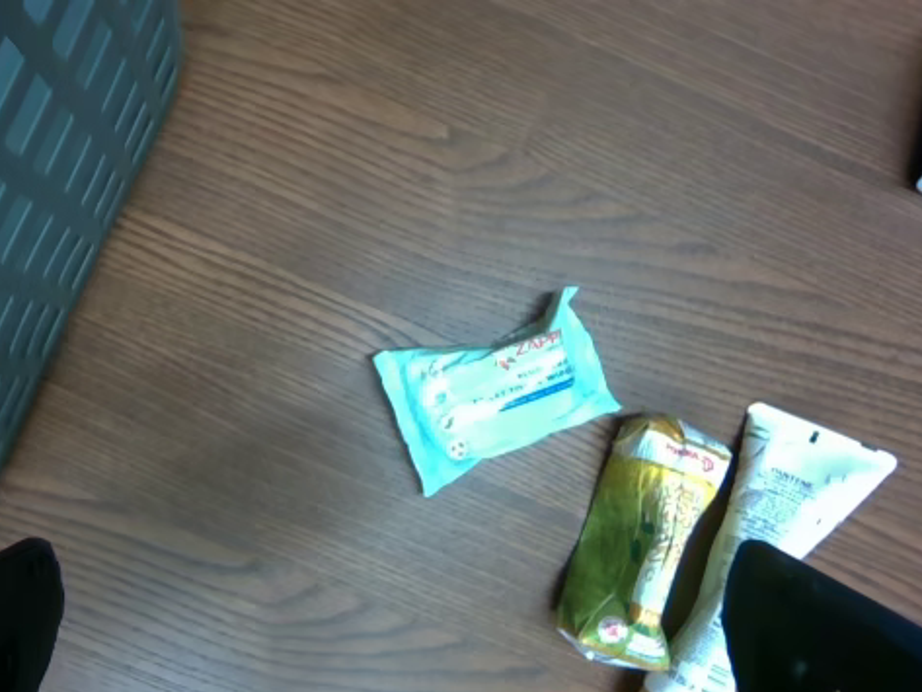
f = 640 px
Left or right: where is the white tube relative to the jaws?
right
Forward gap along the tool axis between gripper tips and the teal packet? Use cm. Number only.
23.2
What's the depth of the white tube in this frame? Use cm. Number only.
35.7
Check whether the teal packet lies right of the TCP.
Yes
